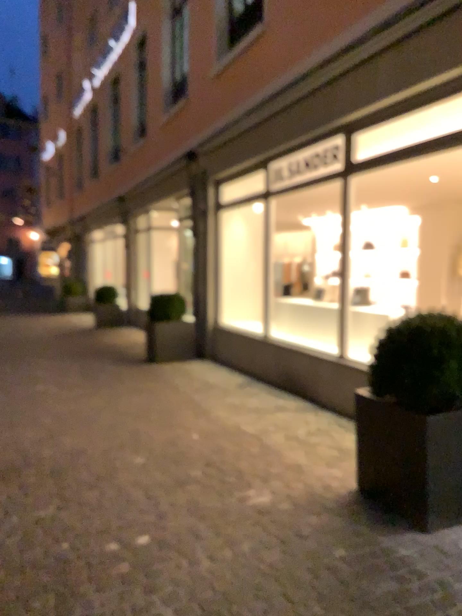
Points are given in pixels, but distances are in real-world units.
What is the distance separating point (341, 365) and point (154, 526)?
2435 millimetres

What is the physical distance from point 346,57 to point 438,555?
140 inches

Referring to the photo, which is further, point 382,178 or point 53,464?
point 382,178

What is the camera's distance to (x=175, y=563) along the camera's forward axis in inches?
92.5

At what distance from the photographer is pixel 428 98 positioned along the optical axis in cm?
362

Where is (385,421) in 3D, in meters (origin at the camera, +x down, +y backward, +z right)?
(0.64, -2.78, 0.82)

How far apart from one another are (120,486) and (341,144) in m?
3.32

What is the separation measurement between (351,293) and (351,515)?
239 cm

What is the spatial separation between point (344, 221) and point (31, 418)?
334cm

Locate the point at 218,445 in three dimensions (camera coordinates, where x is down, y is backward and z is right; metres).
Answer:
(1.07, -3.90, -0.08)

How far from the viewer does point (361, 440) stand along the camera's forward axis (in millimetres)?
2828

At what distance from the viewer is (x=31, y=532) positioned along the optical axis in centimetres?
271

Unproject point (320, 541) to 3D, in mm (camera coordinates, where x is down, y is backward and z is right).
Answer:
(1135, -2477, 425)

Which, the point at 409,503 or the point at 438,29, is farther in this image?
the point at 438,29

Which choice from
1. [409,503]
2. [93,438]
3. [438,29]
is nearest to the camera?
[409,503]

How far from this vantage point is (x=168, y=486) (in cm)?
320

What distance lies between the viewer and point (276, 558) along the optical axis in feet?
7.70

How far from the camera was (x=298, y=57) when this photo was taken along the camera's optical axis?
487 centimetres

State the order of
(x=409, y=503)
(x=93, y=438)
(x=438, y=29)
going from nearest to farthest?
(x=409, y=503), (x=438, y=29), (x=93, y=438)

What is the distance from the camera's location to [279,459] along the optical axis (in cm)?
356

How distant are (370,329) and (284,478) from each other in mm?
1972

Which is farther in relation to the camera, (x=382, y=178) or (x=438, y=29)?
(x=382, y=178)

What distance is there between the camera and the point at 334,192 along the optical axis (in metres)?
4.78
